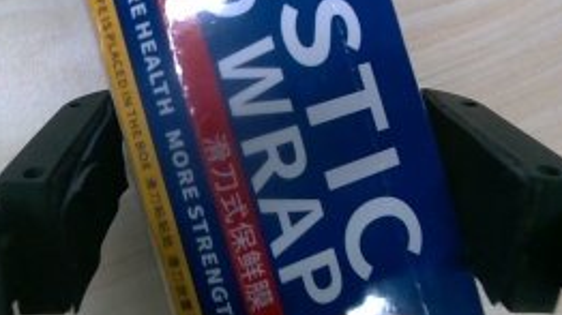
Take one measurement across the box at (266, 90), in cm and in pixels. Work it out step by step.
True size ≈ 4.2 cm
Endpoints: (126, 130), (404, 51)
Apparent size = √((404 − 126)² + (130 − 51)²) = 289 px
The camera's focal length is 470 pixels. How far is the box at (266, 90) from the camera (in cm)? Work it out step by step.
Distance = focal length × true size / apparent size = 470 × 4.2 / 289 = 6.8 cm
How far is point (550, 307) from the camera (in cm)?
6.8
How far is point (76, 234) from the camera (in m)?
0.07
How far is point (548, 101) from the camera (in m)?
0.14
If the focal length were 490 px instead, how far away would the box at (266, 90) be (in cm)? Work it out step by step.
Distance = focal length × true size / apparent size = 490 × 4.2 / 289 = 7.1 cm
